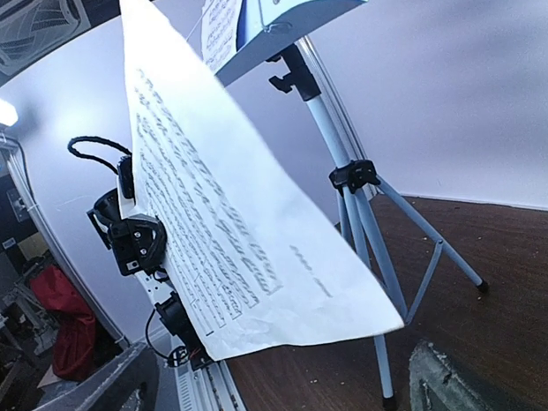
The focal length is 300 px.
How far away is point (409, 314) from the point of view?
41.7 cm

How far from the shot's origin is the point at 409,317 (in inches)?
16.42

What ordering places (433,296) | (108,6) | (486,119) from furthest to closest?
(108,6), (486,119), (433,296)

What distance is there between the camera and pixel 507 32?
383 mm

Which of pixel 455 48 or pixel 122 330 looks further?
pixel 122 330

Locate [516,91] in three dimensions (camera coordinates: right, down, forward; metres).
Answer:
(0.492, -0.231, 0.436)

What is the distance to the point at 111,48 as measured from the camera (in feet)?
2.370

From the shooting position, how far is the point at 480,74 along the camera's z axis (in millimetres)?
495

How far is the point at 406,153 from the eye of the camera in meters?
0.846

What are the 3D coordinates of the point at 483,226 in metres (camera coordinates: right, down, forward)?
(0.469, 0.048, 0.558)

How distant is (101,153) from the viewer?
749mm

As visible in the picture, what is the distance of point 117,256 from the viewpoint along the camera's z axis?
326mm

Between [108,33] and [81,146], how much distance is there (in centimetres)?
35.7

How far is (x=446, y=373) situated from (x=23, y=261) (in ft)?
3.589

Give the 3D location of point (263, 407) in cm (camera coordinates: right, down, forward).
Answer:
(-1.9, 34.2, 42.9)

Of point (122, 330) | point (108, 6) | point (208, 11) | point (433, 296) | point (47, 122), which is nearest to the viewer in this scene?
point (208, 11)

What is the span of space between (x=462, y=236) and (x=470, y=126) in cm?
26.3

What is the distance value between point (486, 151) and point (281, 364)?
656mm

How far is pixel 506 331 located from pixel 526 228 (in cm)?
26.5

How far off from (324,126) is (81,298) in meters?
0.766

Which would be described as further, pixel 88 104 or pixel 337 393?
pixel 88 104

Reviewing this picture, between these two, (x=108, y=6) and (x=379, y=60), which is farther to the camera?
(x=108, y=6)

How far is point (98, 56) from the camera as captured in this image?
71.0cm
